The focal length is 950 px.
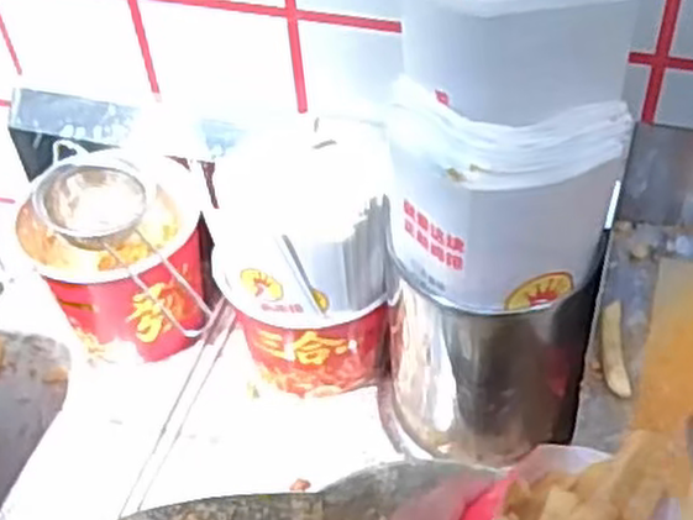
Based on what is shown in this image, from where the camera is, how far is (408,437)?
65.7 centimetres

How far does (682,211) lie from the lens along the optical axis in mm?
609

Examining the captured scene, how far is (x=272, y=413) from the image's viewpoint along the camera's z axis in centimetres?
69.1

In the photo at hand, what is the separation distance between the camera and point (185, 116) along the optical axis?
0.727 meters

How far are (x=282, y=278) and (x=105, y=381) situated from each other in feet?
0.648

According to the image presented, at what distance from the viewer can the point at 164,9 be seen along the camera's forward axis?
2.240 ft

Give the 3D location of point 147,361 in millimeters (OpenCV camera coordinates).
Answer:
(-150, 77, 716)

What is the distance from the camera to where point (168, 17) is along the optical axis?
686 millimetres

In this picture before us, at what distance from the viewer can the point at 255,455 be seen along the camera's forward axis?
675mm

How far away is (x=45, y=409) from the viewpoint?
27.19 inches

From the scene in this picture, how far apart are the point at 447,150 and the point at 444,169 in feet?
0.046

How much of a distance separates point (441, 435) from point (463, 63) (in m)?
0.273

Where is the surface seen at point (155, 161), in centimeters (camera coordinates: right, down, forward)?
(-14.0, -7.1, 70.5)

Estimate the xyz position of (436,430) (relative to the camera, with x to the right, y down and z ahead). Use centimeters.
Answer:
(6.1, 11.7, 64.1)

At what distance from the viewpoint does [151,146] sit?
71.6cm
